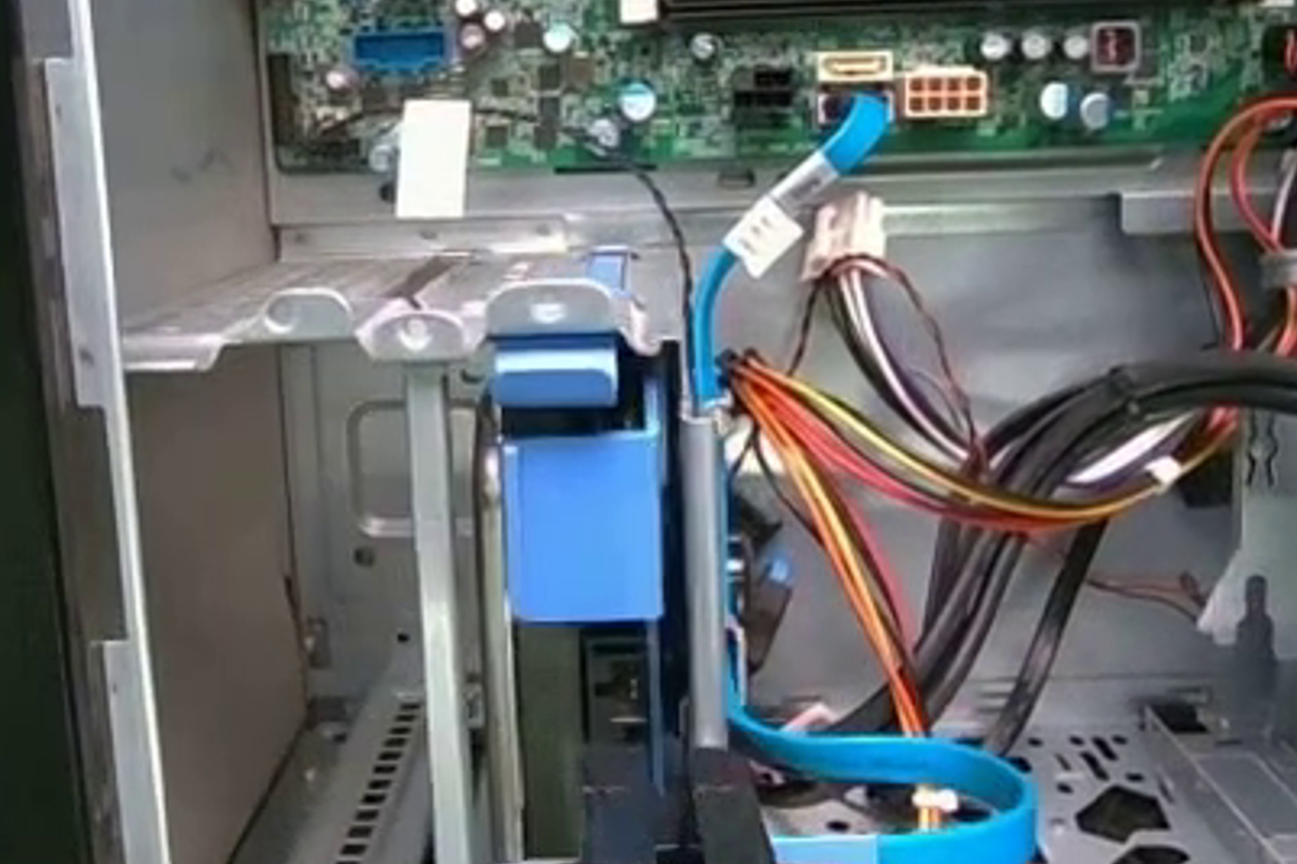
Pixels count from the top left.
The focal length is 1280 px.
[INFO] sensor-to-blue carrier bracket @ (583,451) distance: 7 inches
